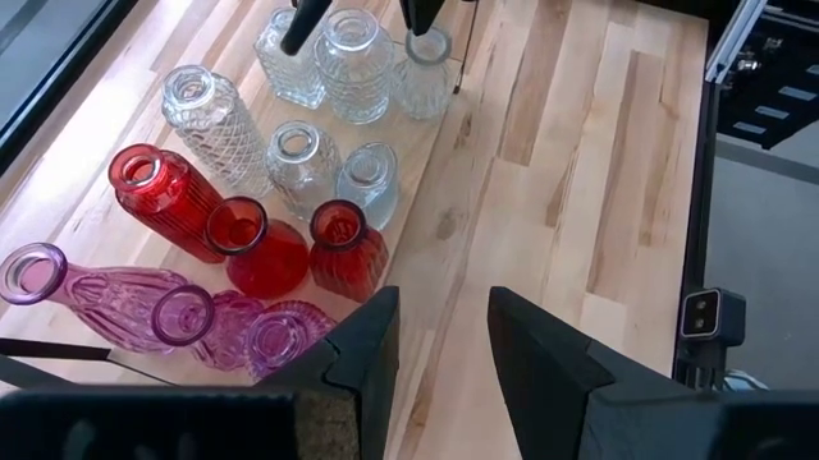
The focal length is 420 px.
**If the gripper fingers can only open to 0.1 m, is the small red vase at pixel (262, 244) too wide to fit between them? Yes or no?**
no

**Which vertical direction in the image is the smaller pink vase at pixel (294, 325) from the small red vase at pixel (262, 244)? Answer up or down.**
down

